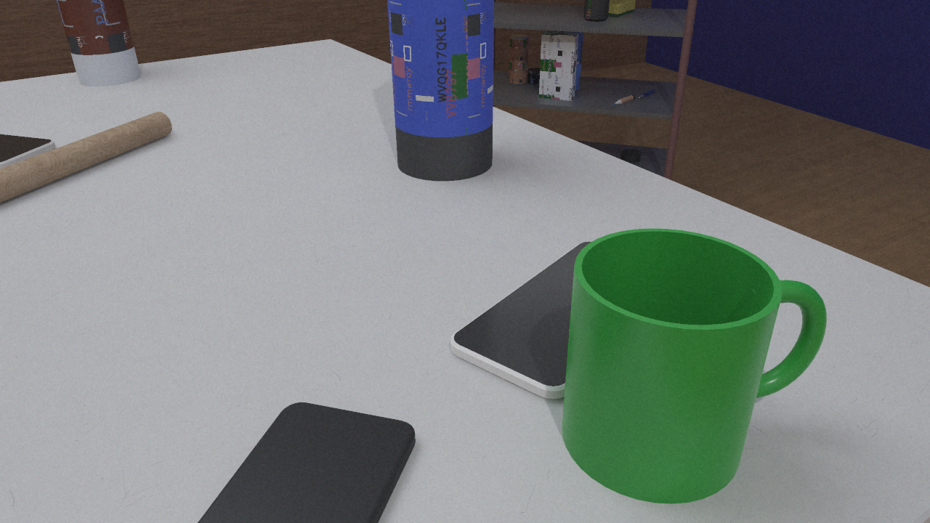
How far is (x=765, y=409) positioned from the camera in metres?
0.342

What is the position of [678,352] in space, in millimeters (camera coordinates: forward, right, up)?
(253, 79, -34)

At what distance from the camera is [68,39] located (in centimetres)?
87.3

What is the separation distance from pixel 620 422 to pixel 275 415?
169mm

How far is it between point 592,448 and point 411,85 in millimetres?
368

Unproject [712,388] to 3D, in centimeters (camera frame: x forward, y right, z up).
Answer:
(26.1, 9.4, -4.8)

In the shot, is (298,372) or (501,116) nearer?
(298,372)

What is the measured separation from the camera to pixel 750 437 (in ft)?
1.065

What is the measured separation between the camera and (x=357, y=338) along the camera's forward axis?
1.304ft

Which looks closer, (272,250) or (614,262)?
(614,262)

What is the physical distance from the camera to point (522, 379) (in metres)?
0.353

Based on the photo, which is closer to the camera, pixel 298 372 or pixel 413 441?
pixel 413 441

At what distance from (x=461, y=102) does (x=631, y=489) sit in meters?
0.368

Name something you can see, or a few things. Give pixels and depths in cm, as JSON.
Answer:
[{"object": "mug", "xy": [671, 378], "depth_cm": 25.9}]

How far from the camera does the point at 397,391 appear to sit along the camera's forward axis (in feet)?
1.170

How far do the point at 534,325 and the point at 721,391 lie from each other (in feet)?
0.470

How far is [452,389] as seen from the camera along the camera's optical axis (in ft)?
1.172

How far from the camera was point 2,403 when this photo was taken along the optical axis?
0.351m
